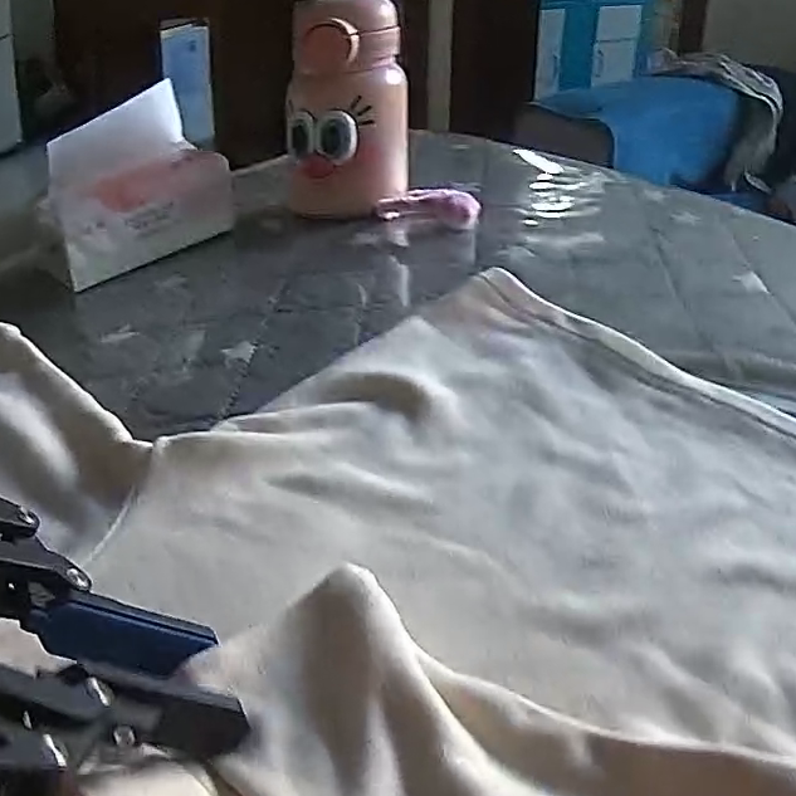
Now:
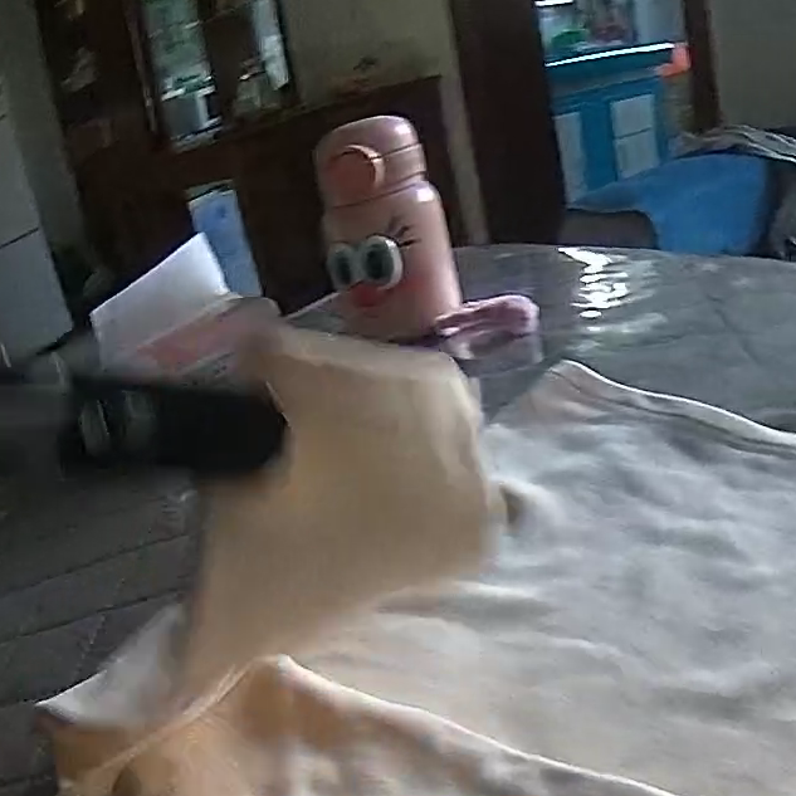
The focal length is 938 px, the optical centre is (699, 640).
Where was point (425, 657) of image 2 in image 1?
[309, 537]
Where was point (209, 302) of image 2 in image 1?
[163, 148]
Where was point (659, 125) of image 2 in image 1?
[642, 37]
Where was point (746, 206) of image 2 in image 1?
[708, 136]
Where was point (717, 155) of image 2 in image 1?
[691, 80]
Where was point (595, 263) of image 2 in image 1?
[547, 170]
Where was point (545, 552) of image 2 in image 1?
[440, 453]
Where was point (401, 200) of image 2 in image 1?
[370, 80]
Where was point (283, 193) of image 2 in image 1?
[256, 37]
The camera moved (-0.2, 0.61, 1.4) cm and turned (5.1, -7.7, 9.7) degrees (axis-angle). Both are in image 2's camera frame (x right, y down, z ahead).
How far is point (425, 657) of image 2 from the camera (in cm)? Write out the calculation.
Match in image 1: (309, 537)
Lens distortion: too large to triangulate
Estimated depth ≈ 30.3 cm
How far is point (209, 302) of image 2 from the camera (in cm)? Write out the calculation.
Match in image 1: (163, 148)
Lens distortion: too large to triangulate
Estimated depth ≈ 53.3 cm
